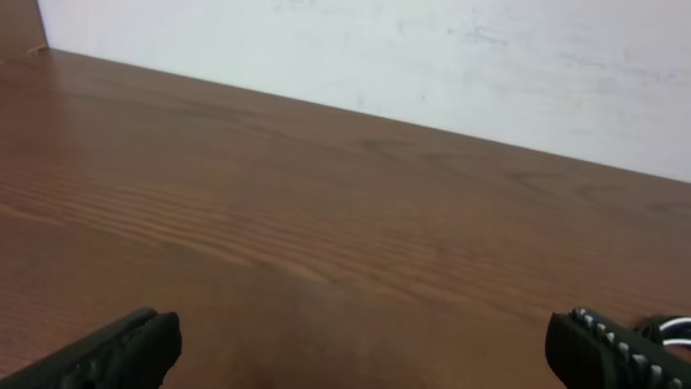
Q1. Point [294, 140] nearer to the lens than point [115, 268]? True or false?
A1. False.

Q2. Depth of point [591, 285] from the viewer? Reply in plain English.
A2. 0.37 meters from the camera.

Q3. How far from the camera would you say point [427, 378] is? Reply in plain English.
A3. 0.27 meters from the camera.

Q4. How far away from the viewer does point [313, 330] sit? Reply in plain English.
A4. Roughly 0.29 meters from the viewpoint.

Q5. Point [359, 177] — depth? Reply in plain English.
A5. Estimated at 0.46 meters.

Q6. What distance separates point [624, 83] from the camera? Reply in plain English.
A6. Around 0.53 meters.

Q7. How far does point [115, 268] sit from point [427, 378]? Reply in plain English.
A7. I'd say 0.24 meters.

